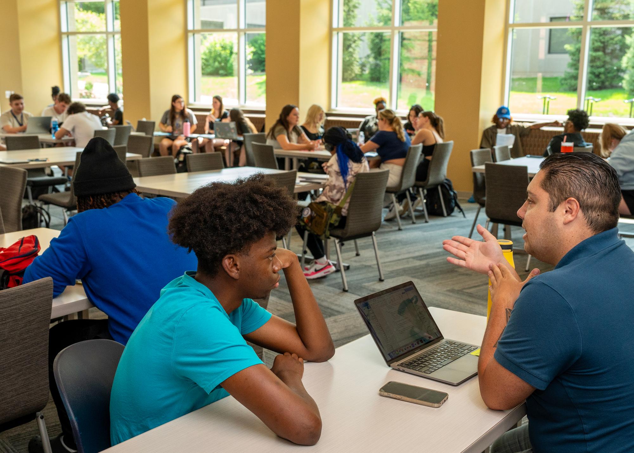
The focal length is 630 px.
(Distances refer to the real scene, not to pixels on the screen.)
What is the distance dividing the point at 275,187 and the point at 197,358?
465 millimetres

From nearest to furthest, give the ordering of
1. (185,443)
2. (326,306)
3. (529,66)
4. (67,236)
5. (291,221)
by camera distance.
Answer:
1. (185,443)
2. (291,221)
3. (67,236)
4. (326,306)
5. (529,66)

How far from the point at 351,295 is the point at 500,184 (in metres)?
1.62

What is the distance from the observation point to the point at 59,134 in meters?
7.77

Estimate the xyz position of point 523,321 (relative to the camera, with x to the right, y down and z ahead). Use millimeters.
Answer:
(444, 205, 1361)

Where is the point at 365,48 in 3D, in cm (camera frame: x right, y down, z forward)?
(83, -308, 1095)

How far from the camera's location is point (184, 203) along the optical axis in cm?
150

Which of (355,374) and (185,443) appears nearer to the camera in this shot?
(185,443)

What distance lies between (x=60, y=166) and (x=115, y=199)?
4.13 meters

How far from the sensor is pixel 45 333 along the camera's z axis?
2.01 metres

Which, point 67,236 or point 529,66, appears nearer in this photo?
point 67,236

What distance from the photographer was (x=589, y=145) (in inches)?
255

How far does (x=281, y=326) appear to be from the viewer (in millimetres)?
1811

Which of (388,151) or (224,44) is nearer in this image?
(388,151)

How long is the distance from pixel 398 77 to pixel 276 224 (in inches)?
377

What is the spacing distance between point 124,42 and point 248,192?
12551 mm

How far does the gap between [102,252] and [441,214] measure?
601 cm

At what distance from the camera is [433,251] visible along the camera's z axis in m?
6.00

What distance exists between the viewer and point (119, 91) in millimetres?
14328

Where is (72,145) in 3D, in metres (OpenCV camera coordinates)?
(-3.14, -1.03, 8.10)

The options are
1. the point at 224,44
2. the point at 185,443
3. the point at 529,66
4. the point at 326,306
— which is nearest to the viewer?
the point at 185,443

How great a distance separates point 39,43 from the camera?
1470cm

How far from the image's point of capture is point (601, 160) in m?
1.53
